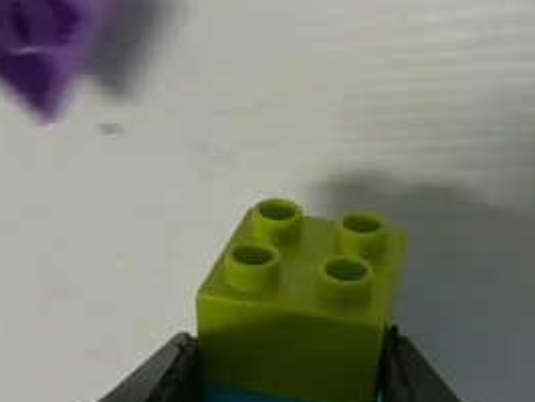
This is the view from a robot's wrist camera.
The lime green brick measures 3 cm across.
